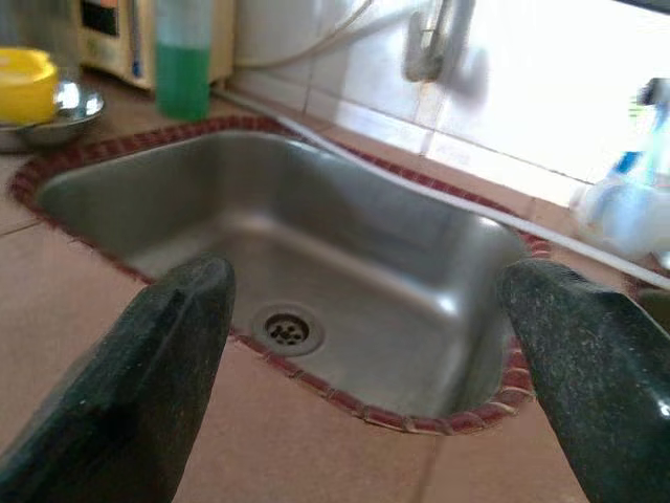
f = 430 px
1. Range to the spot at (395, 181)?
488 mm.
2. Can you estimate how far the spot at (357, 184) is from the spot at (615, 409)?
464 mm.
3. How far off is the spot at (195, 281) from the spot at (395, 181)?
428 mm.
4. In this photo, does the spot at (403, 387) lie less than 700 mm from the point the shot was taken from?
Yes.
